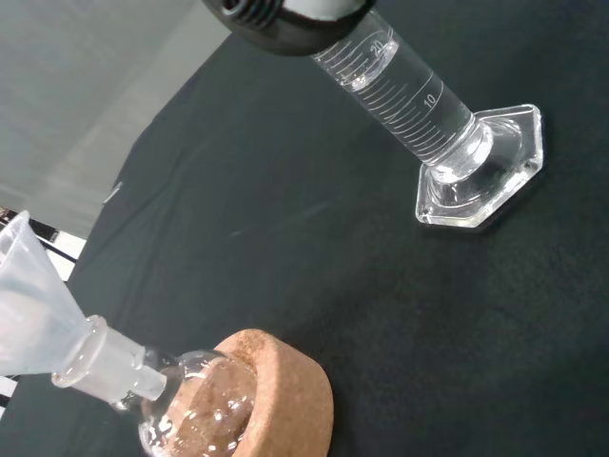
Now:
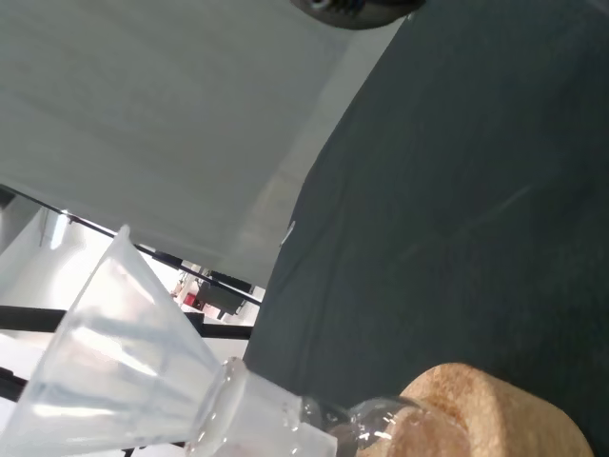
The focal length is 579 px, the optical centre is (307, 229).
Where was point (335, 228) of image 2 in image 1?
[165, 199]
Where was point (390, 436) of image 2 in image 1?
[204, 376]
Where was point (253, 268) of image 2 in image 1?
[62, 216]
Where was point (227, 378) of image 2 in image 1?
[93, 330]
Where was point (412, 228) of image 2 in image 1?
[236, 216]
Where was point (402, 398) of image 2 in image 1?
[215, 351]
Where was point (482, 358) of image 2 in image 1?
[275, 326]
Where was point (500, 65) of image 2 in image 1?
[321, 95]
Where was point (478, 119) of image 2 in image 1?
[299, 136]
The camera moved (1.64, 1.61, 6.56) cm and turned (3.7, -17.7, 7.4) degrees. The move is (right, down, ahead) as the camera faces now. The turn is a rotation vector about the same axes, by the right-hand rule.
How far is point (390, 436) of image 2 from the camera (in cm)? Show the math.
Match in image 1: (204, 376)
Lens distortion: small
With the camera's turn undone = (204, 376) rotated by (-3.7, 17.7, -7.4) degrees = (406, 417)
Parallax in y = 417 − 436 = -19 px
Pixels from centre = 417 − 229 = 188 px
Depth = (focal length × move down − pixels from centre × move ahead) / parallax = (579 × 1.61 − 188 × 6.56) / (-19) = (932.19 − 1233.28) / (-19) = -301.09 / (-19) = 15.8 cm
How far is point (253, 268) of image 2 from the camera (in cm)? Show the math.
Match in image 1: (62, 216)
Lens distortion: small
With the camera's turn undone = (62, 216) rotated by (-3.7, 17.7, -7.4) degrees = (256, 271)
Parallax in x = 256 − 253 = 3 px, too small to triangulate
Depth ≈ 220.7 cm
